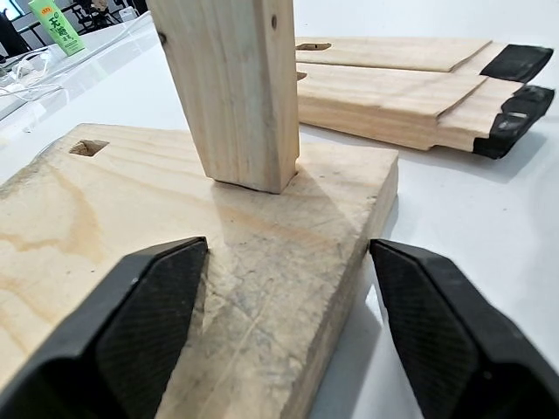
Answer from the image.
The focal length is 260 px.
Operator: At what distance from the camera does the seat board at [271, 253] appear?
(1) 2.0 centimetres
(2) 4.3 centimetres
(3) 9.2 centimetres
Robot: 3
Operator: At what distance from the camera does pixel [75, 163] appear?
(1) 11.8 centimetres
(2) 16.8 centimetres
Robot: 2
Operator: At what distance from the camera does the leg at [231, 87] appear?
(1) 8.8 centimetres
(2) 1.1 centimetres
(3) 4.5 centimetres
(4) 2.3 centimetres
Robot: 1
